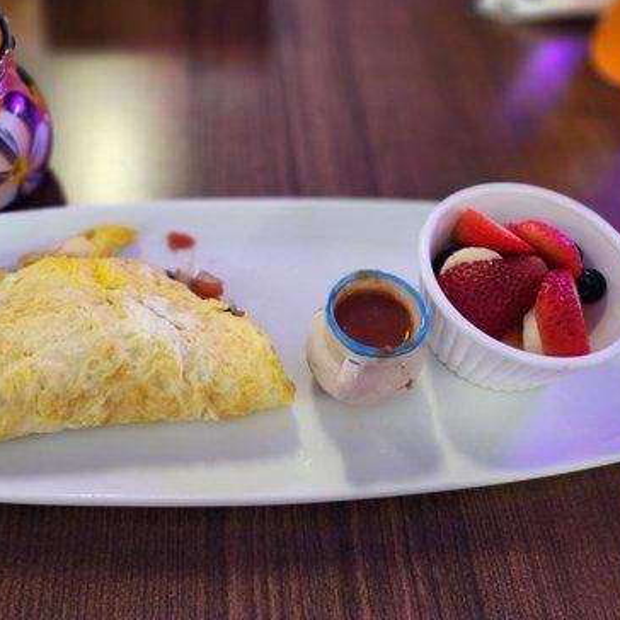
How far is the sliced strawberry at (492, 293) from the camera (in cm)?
29.7
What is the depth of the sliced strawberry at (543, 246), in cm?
30.7
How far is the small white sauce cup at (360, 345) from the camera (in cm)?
28.8
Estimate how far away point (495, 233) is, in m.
0.309
